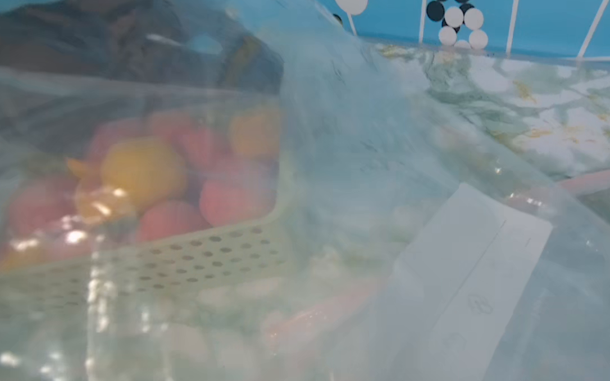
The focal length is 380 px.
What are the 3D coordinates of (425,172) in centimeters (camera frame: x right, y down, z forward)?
(11.7, -1.6, 34.7)

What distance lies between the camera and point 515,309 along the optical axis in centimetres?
24.7

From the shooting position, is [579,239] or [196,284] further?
[196,284]

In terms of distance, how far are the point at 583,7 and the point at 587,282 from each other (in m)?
0.306

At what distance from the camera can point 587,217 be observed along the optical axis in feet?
0.896

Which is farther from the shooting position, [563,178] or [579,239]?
[563,178]

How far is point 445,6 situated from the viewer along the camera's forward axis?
0.470m

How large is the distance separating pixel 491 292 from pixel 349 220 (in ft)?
0.431

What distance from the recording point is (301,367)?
26.9 cm

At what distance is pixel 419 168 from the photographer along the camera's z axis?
35.1 cm

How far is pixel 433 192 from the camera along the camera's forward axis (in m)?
0.330

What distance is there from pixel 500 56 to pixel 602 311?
30.2cm

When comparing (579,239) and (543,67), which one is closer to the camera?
(579,239)

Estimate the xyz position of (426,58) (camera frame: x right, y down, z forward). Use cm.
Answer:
(15.2, -15.2, 45.5)

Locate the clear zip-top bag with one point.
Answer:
(396, 163)

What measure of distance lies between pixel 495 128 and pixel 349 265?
20.0 centimetres

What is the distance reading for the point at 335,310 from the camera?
28.7 centimetres

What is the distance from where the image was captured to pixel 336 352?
0.267 metres
